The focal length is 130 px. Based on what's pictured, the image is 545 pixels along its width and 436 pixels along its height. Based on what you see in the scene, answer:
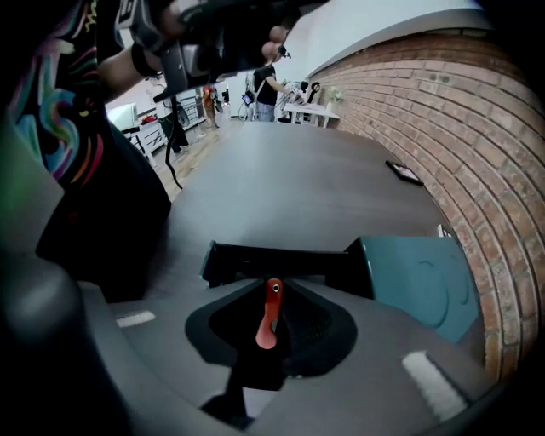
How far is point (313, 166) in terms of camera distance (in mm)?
332

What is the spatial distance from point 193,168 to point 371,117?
2.133 meters

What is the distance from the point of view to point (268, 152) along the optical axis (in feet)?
1.233

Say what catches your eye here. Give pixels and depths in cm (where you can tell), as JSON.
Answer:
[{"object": "red utility knife", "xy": [267, 328]}, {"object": "open black box", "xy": [280, 262], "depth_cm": 14.9}]

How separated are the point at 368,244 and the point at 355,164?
0.360m

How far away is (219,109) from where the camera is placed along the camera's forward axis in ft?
11.265

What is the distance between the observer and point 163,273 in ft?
0.482

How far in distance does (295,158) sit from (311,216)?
213 millimetres

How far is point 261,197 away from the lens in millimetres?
249

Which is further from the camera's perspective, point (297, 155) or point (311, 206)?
point (297, 155)

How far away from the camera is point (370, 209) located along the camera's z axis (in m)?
0.239

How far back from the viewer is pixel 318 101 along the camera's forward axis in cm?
178.7

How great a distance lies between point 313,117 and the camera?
4.735ft

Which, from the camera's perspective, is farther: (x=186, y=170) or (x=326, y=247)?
(x=186, y=170)

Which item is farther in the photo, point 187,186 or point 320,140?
point 320,140

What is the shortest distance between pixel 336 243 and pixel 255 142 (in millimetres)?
425

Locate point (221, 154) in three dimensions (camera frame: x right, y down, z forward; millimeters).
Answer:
(-168, -197, 365)

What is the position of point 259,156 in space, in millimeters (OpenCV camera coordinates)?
(-47, -179, 356)
